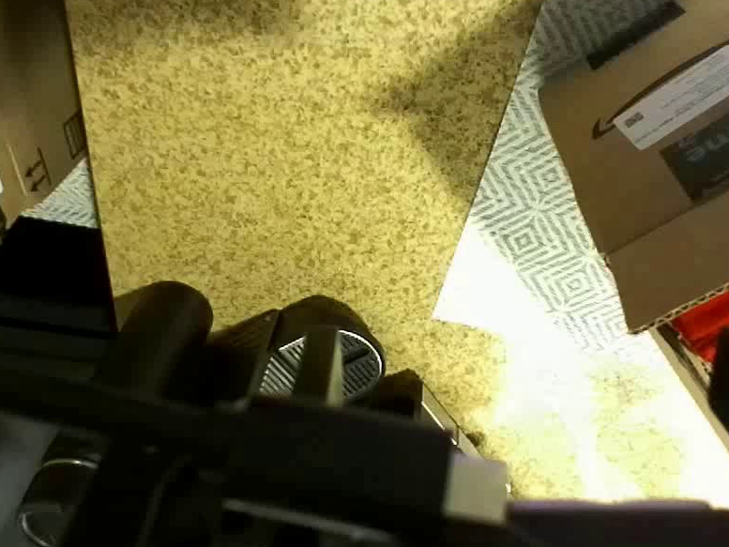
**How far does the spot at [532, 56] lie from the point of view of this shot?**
52.5 cm

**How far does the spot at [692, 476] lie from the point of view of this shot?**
78.1 cm

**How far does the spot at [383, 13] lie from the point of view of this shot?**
51.9 cm

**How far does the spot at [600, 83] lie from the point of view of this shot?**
45.8 cm

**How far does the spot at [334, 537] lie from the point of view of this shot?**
9.6 cm

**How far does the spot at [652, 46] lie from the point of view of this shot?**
44.9 cm

